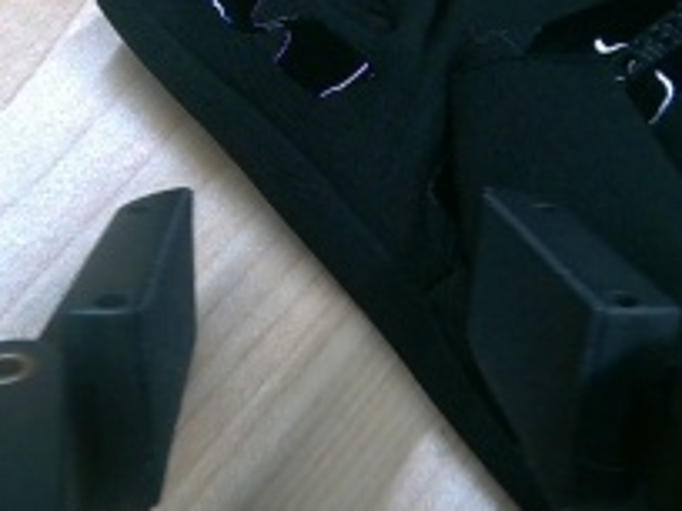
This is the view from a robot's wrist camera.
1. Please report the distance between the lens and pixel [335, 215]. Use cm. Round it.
Approximately 12 centimetres
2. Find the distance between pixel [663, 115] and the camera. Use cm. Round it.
Approximately 12 centimetres
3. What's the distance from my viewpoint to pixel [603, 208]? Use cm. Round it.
Approximately 11 centimetres
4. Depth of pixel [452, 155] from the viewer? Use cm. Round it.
Approximately 12 centimetres
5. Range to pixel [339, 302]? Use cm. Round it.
Approximately 12 centimetres
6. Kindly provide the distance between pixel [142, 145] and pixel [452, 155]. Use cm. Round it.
Approximately 5 centimetres
